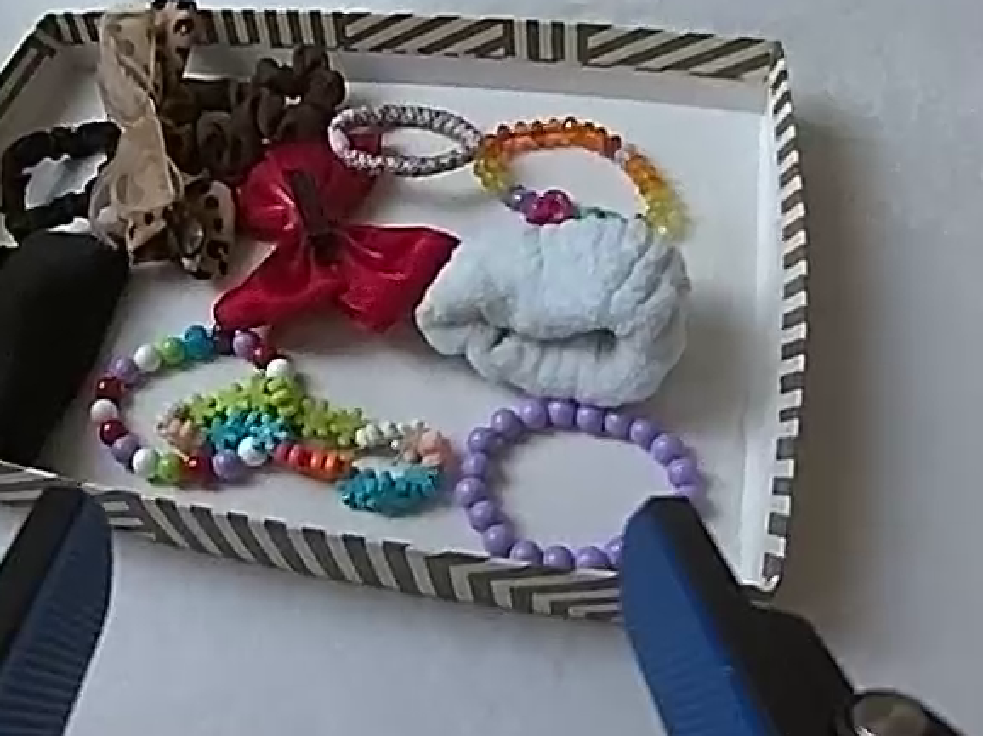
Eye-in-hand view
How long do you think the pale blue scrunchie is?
About 0.080 meters
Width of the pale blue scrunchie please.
About 0.055 meters
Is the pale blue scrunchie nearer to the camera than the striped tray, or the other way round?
The pale blue scrunchie
